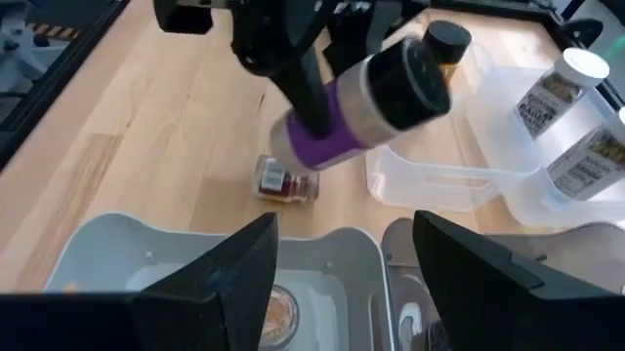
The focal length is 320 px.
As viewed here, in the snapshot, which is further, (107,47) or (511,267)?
(107,47)

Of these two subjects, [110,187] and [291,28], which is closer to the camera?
[291,28]

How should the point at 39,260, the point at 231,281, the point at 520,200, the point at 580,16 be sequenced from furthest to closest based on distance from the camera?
the point at 580,16 > the point at 520,200 > the point at 39,260 > the point at 231,281

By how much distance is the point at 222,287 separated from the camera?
61 mm

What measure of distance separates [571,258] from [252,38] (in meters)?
0.309

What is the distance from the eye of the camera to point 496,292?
0.064 meters

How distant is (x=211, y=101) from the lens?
15.87 inches

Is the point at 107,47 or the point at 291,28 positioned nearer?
the point at 291,28

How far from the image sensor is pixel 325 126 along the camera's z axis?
19.0cm

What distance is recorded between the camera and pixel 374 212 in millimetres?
327

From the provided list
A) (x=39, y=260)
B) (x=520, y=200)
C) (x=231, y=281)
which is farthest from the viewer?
(x=520, y=200)

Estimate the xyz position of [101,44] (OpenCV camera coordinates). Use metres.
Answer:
(-0.298, -0.187, 0.448)

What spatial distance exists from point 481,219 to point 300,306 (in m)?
0.210

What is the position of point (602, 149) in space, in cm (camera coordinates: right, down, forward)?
(26.9, -2.4, 29.0)

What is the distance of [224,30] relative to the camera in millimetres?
500

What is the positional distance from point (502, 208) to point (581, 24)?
456 millimetres

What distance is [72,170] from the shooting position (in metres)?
0.322

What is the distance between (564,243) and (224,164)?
1.067ft

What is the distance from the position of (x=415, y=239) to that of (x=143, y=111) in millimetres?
375

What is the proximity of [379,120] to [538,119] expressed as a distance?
30.0cm

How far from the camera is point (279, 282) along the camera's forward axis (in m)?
0.273

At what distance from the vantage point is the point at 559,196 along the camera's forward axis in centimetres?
28.0

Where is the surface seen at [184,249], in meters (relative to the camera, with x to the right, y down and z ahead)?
(-0.100, 0.059, 0.251)
